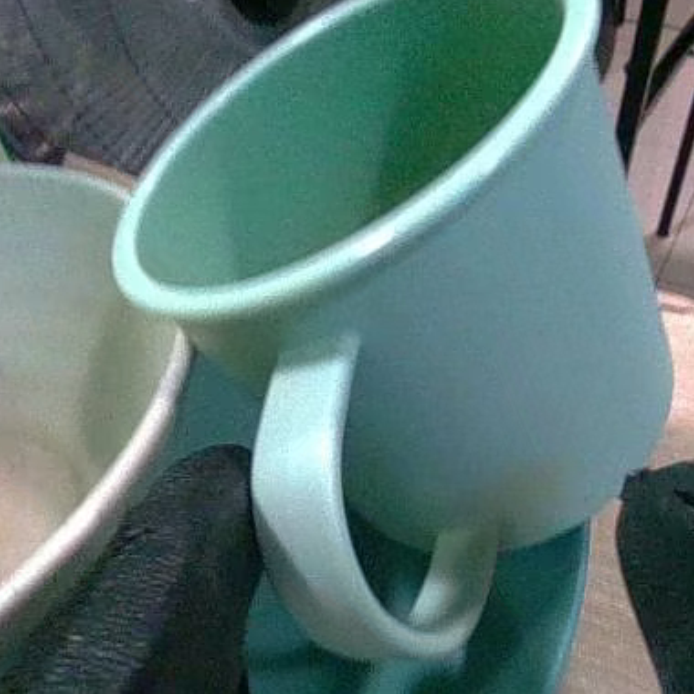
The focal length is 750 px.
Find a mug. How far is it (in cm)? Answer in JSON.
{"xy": [389, 227], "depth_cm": 8.1}
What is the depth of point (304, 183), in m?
0.144
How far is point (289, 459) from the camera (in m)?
0.082
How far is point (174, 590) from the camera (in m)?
0.069
